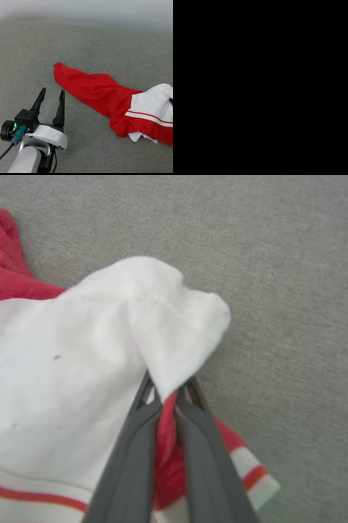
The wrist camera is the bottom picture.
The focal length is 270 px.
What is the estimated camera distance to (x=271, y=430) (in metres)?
0.14

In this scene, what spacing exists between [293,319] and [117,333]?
11.3 cm

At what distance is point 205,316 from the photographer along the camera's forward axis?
0.286 ft

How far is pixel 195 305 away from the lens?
0.294 ft

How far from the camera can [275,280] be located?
16.9 centimetres

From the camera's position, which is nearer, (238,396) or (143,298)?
(143,298)

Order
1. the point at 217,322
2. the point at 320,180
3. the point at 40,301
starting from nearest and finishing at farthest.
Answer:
1. the point at 217,322
2. the point at 40,301
3. the point at 320,180

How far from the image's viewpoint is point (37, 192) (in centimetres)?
21.3

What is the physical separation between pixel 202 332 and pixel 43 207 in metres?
0.20

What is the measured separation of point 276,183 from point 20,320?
0.672ft

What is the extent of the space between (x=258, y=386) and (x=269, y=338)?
29mm

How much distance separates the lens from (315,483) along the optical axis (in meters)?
0.13

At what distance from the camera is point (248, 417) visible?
14.1cm

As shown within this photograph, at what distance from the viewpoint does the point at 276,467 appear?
0.13m

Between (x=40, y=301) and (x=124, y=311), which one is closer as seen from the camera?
(x=124, y=311)

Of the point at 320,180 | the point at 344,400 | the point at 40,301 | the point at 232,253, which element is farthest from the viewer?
the point at 320,180

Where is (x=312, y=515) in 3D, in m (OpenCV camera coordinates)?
(0.067, 0.080, 0.125)

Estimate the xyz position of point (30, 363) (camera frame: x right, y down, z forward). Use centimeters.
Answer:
(-5.1, 0.5, 9.2)

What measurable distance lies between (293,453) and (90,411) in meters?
0.10

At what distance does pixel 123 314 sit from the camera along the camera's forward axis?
0.09 metres

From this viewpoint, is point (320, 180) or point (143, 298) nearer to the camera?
point (143, 298)

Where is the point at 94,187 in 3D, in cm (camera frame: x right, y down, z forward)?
(-6.4, -13.0, 21.0)

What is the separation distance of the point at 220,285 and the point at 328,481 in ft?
0.40
